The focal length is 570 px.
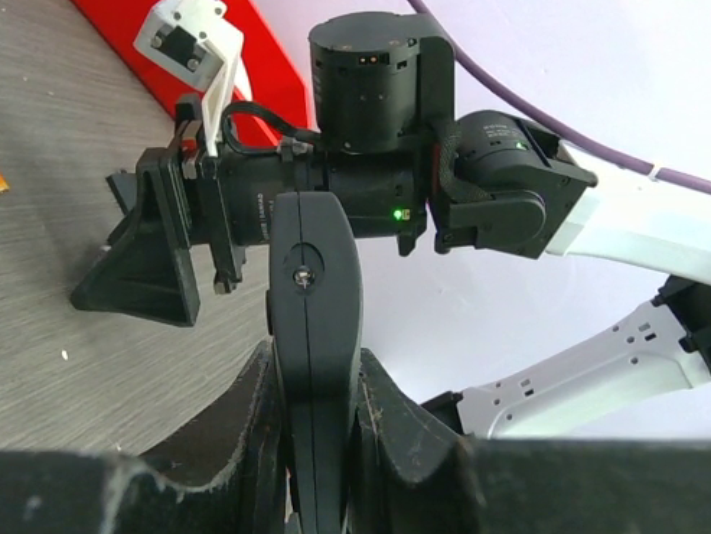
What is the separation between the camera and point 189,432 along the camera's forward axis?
0.277 ft

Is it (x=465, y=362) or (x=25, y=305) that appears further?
(x=465, y=362)

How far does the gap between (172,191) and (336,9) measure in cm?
63.2

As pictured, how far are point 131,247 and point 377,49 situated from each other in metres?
0.165

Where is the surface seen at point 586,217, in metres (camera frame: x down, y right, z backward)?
(-0.028, 0.132, -0.330)

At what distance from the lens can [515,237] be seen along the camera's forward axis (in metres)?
0.313

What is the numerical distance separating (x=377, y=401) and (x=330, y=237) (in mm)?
31

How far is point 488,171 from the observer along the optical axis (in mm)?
302

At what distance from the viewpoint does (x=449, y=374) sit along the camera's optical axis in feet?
2.816

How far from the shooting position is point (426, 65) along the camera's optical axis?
0.903 ft

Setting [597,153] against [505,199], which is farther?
[597,153]

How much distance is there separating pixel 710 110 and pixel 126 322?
2.434 ft

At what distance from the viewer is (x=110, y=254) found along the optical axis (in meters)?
0.308

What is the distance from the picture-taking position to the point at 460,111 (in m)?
0.799

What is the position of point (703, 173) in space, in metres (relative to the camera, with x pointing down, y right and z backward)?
(-0.120, 0.448, -0.750)

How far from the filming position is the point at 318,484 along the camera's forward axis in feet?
0.344

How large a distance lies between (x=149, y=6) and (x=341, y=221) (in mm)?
475

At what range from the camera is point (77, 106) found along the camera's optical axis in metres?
0.425

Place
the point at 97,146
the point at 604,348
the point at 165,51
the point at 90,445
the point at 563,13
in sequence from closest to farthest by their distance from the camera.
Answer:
the point at 165,51 < the point at 90,445 < the point at 97,146 < the point at 604,348 < the point at 563,13

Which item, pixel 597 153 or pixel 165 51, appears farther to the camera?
pixel 597 153

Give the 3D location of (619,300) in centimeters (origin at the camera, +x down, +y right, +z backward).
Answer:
(4.7, 36.4, -79.4)

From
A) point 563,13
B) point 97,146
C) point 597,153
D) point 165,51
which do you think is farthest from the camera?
point 563,13

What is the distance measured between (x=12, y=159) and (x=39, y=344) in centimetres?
12.2
